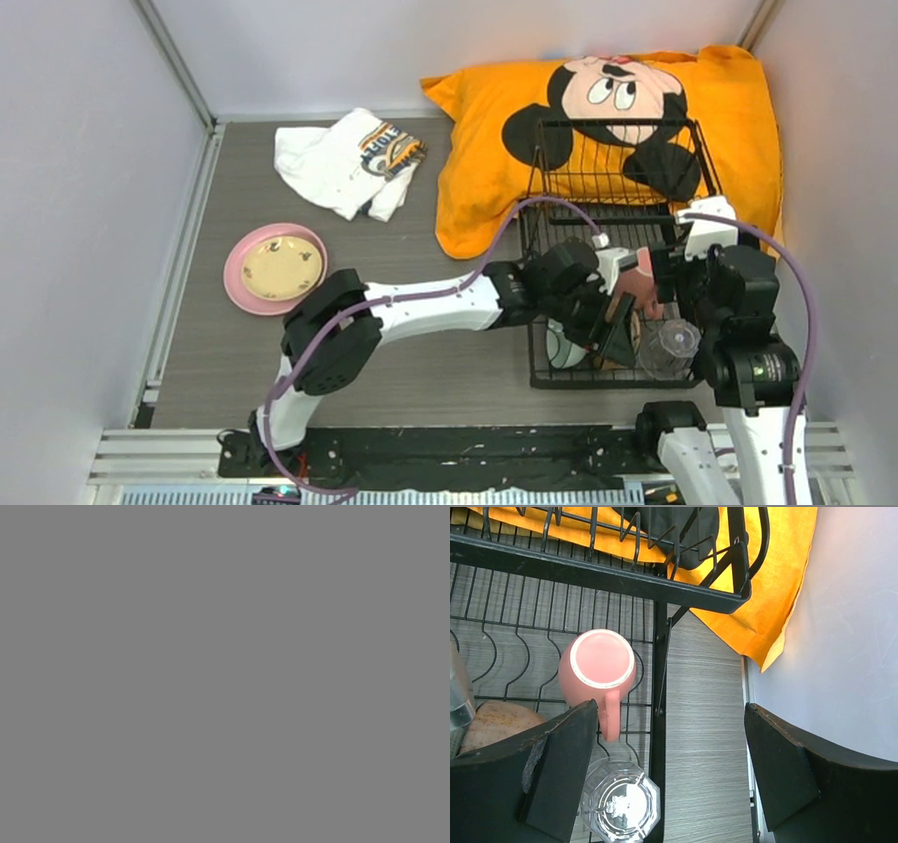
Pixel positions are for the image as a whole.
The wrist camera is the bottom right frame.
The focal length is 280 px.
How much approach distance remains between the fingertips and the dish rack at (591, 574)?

The dish rack at (591, 574): 41 mm.

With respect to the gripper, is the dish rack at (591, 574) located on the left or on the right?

The answer is left.

